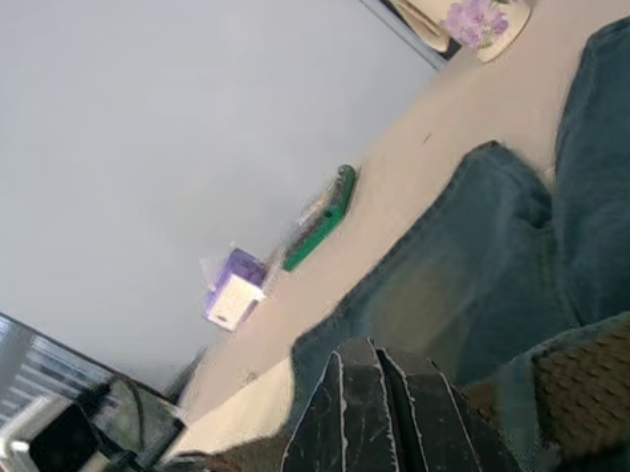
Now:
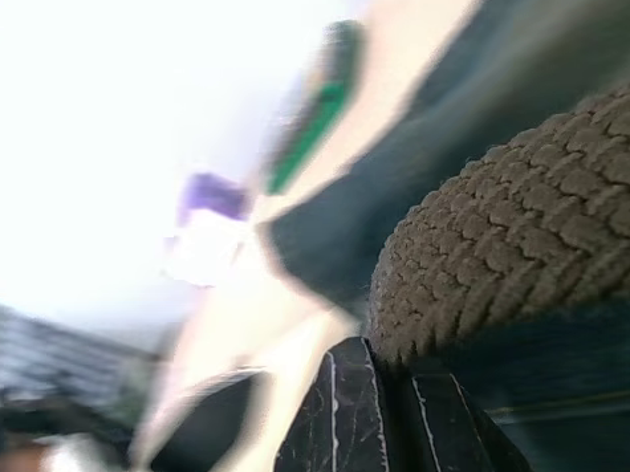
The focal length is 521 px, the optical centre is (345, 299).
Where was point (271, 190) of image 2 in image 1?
[285, 268]
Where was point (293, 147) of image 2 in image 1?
[303, 242]
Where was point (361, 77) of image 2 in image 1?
[352, 203]
